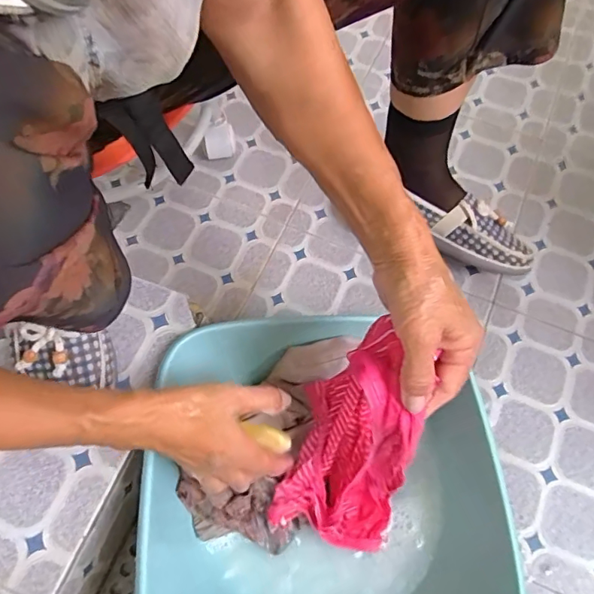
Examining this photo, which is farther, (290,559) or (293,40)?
(290,559)

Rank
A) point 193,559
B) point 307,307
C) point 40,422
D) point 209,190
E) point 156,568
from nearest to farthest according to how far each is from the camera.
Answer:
point 40,422
point 156,568
point 193,559
point 307,307
point 209,190

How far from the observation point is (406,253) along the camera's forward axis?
0.340m

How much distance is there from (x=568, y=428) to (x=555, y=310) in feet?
0.510

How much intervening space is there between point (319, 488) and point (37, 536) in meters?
0.257

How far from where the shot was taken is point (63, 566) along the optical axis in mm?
418

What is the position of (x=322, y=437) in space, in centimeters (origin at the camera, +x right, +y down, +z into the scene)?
(2.5, 13.6, 46.9)

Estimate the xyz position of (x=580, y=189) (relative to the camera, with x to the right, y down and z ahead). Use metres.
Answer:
(0.416, -0.158, 0.709)

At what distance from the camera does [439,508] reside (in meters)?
0.502

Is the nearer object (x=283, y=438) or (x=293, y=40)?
(x=293, y=40)

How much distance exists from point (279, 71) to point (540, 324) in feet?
1.567

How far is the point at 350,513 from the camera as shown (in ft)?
1.634

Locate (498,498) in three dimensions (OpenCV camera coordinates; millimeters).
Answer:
(183, 183, 438)

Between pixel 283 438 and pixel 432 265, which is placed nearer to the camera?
pixel 432 265

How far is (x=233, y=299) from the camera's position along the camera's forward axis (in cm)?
64.5

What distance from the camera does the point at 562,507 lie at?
53.3cm

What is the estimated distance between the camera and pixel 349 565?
496 millimetres

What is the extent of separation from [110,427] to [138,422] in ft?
0.061

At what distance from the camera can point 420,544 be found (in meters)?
0.494

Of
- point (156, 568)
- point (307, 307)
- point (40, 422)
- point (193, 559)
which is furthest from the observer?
point (307, 307)

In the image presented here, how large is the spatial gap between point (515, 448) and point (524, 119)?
0.522 meters

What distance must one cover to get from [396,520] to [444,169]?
42.2cm

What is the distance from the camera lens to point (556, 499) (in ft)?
1.763
